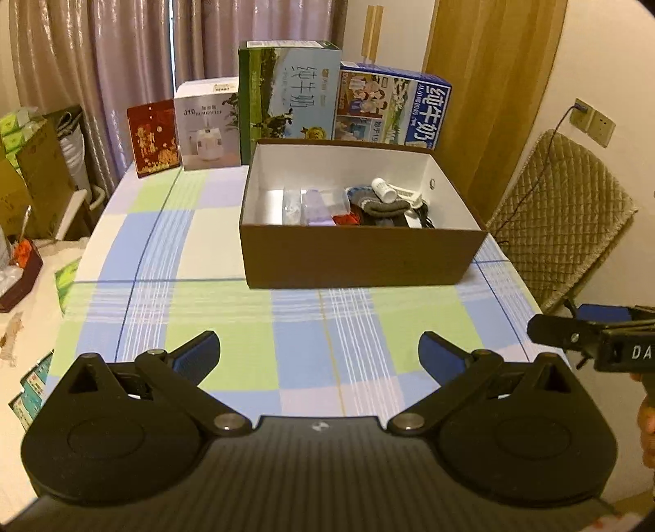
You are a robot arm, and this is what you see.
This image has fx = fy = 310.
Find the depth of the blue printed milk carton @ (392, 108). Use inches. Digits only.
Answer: 25.3
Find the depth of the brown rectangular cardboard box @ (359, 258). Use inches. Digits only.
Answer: 16.0
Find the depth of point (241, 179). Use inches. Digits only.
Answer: 24.6
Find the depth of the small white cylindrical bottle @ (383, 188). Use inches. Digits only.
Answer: 19.1
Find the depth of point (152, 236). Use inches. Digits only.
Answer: 19.2
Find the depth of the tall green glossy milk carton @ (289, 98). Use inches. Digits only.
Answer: 22.1
